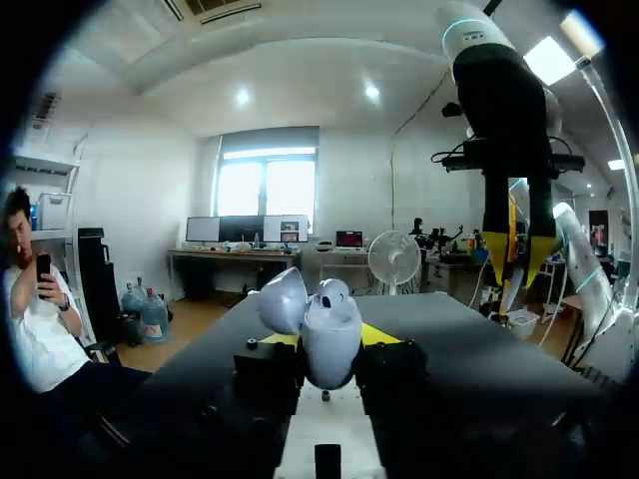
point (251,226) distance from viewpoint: 2.51 m.
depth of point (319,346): 0.09 m.
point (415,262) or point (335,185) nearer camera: Point (415,262).
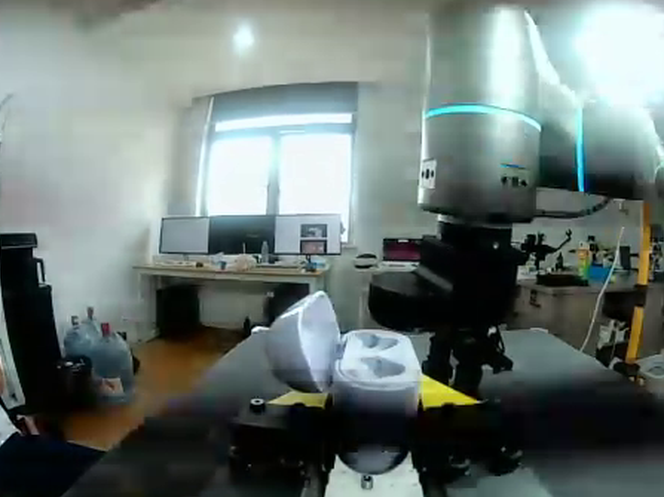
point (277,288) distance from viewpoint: 2.43 m.
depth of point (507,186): 0.18 m.
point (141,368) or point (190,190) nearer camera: Point (141,368).
